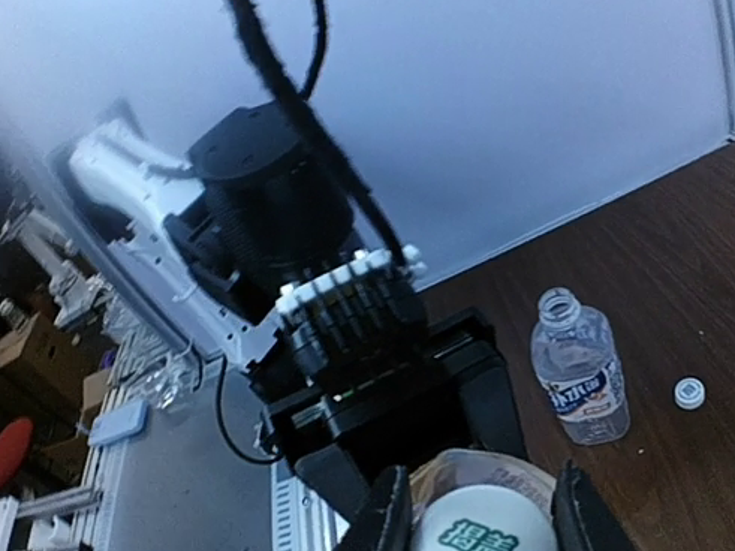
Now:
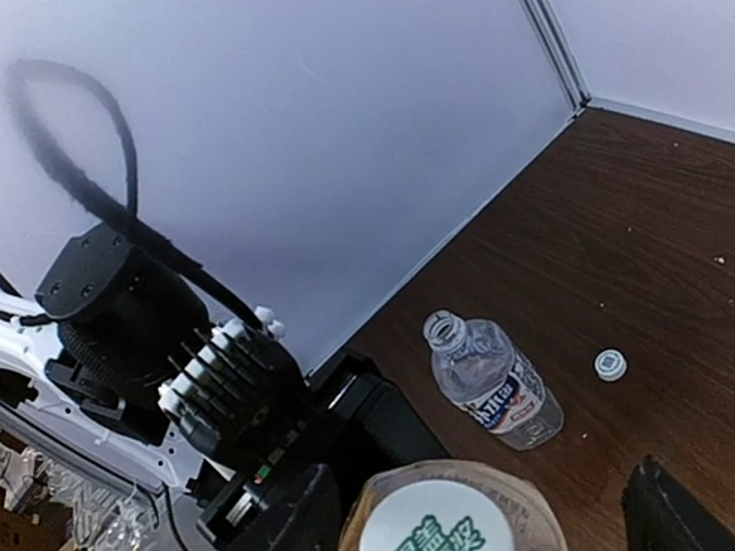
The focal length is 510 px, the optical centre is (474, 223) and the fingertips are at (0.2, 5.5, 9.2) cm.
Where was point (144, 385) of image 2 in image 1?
[269, 265]
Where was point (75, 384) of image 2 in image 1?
[192, 244]
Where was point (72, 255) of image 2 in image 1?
[237, 123]
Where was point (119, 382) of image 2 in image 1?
[252, 255]
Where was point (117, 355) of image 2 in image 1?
[262, 229]
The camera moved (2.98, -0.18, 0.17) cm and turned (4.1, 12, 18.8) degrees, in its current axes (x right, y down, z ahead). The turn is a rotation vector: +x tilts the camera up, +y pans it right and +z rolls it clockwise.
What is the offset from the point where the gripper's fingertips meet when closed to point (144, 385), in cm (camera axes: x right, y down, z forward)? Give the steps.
Same point in image 1: (269, 265)
Lens distortion: too large to triangulate
Depth by eye ≈ 18.2 cm
Right of the camera ≈ -14.4 cm
Down from the camera ≈ 7.1 cm
Offset = (right, down, depth) - fingertips = (-14.4, 7.1, 18.2) - (0.2, 5.5, 9.2) = (-14.6, 1.6, 9.0) cm
Would closing now pinch that exact spot? no
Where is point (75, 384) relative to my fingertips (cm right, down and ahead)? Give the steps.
Same point in image 1: (192, 244)
Lens distortion: too large to triangulate
Depth by eye ≈ 21.6 cm
Right of the camera ≈ -22.6 cm
Down from the camera ≈ 9.1 cm
Offset = (right, down, depth) - fingertips = (-22.6, 9.1, 21.6) - (0.2, 5.5, 9.2) = (-22.8, 3.6, 12.4) cm
Would closing now pinch that exact spot? no
